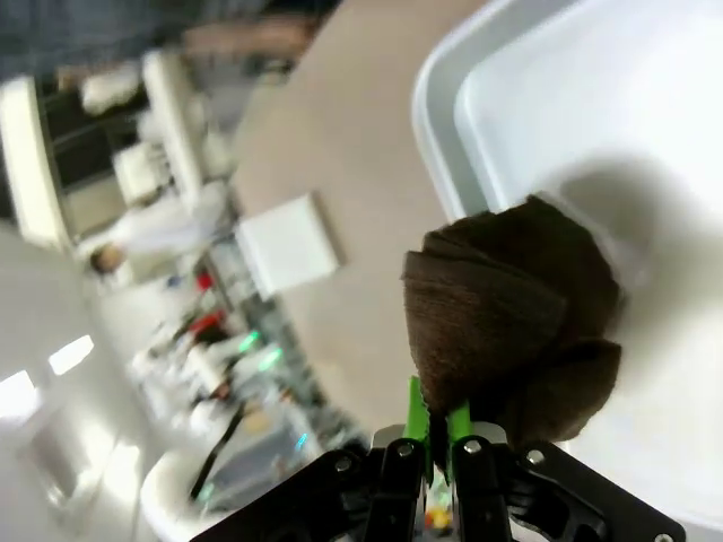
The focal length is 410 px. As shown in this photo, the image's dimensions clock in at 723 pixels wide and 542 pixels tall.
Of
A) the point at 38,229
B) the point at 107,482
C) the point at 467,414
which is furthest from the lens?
the point at 38,229

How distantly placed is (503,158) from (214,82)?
105.84 inches

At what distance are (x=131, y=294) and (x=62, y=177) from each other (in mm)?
1893

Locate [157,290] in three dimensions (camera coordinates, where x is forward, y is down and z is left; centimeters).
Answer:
(531.0, 10.0, 276.9)

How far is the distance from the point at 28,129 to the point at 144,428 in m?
4.081

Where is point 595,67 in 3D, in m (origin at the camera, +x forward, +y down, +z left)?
(0.154, -0.104, -0.115)

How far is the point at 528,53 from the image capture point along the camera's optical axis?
0.184m

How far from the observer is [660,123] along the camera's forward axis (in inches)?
5.48

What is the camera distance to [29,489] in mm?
1670

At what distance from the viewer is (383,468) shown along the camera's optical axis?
95mm

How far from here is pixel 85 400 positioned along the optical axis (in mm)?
3284

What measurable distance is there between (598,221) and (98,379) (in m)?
4.930

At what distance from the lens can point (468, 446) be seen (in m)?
0.098

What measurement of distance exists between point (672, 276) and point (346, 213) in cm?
34.9

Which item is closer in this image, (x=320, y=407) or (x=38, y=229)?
(x=320, y=407)

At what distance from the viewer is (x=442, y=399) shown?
0.394 ft

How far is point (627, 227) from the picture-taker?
0.178 meters

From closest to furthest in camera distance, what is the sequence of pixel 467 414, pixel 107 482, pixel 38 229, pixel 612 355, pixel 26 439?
pixel 467 414
pixel 612 355
pixel 26 439
pixel 107 482
pixel 38 229

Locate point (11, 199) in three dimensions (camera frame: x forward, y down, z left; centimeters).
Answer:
(382.3, -106.6, 435.1)

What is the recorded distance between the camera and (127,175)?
13.848 ft

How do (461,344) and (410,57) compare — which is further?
(410,57)

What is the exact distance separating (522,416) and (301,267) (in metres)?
0.418

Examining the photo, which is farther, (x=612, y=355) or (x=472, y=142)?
(x=472, y=142)
